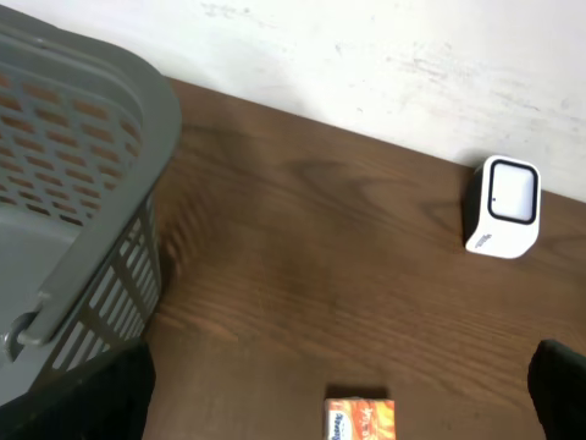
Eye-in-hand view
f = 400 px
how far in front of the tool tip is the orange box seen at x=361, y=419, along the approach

8.0 in.

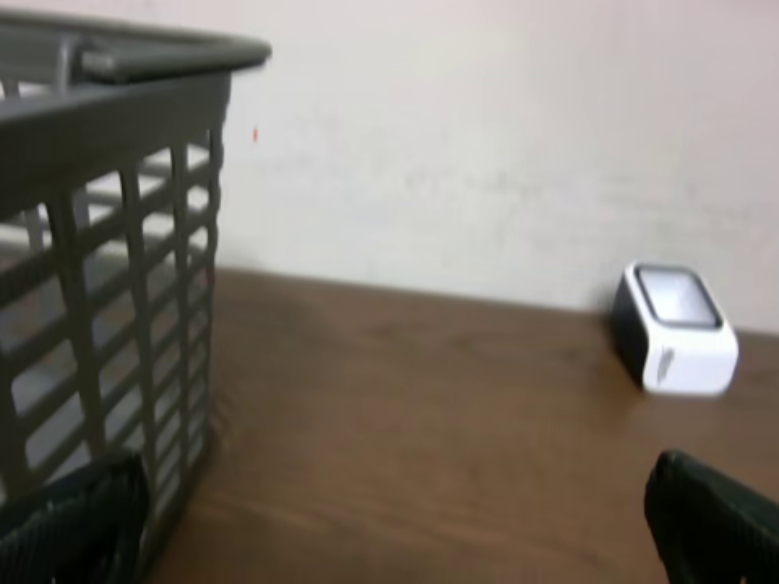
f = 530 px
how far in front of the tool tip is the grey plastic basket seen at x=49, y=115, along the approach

2.8 in.

